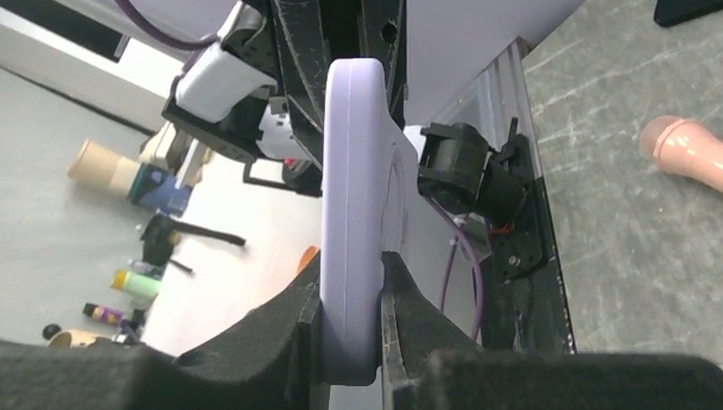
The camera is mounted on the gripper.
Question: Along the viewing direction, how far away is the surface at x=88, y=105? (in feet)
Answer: about 10.7 feet

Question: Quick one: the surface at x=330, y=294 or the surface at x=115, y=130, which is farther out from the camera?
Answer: the surface at x=115, y=130

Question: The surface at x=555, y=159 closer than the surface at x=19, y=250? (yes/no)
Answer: yes

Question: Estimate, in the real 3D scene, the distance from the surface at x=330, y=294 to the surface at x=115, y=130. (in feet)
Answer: about 11.7 feet

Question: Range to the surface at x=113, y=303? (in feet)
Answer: about 8.8 feet

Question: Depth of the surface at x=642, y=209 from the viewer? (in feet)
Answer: about 1.6 feet

